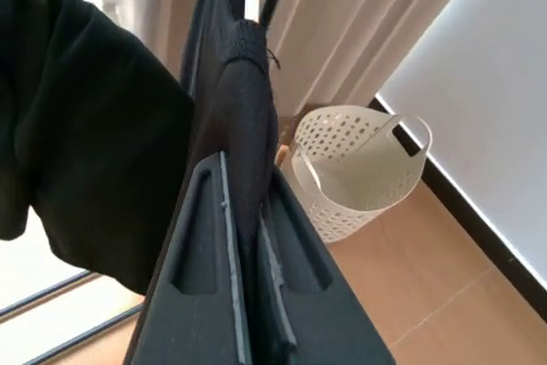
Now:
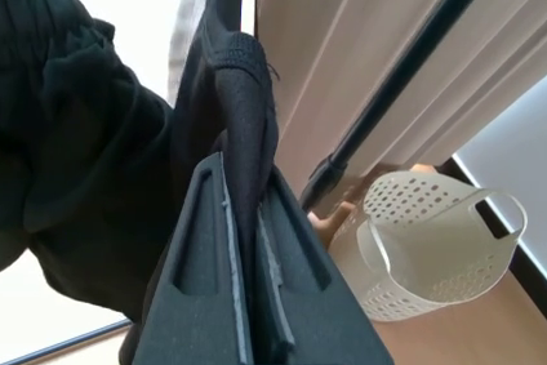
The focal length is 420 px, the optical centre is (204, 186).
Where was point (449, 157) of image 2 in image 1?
[373, 97]
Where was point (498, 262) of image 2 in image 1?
[413, 175]
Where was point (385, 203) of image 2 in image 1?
[318, 140]
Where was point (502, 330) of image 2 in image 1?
[427, 240]
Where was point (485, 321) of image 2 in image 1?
[413, 234]
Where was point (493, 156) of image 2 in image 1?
[409, 92]
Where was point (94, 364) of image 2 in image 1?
[70, 311]
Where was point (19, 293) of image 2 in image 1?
out of view
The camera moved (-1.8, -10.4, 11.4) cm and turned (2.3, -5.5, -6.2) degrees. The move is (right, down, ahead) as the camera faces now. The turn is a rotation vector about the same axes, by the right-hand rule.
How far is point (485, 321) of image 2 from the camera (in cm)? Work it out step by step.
Match in image 1: (413, 234)
Lens distortion: small
Corrected for the turn = (413, 234) rotated by (-2.3, 5.5, 6.2) degrees = (460, 280)
Shift in y = 280 - 321 = -41 px
Pixels from centre = 280 - 186 = 94 px
Depth = (focal length * move down - pixels from centre * move ahead) / shift = (420 * (-10.4) - 94 * 11.4) / (-41) = (-4368 - 1071.6) / (-41) = -5439.6 / (-41) = 132.7 cm
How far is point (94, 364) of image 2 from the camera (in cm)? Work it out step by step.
Match in image 1: (70, 311)
Lens distortion: small
Corrected for the turn = (70, 311) rotated by (-2.3, 5.5, 6.2) degrees = (99, 313)
Shift in y = 313 - 364 = -51 px
Pixels from centre = 313 - 186 = 127 px
Depth = (focal length * move down - pixels from centre * move ahead) / shift = (420 * (-10.4) - 127 * 11.4) / (-51) = (-4368 - 1447.8) / (-51) = -5815.8 / (-51) = 114.0 cm
